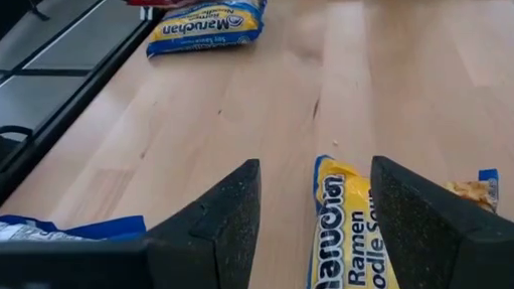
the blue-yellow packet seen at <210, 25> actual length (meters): 0.127
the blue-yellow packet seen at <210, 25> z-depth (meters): 0.366
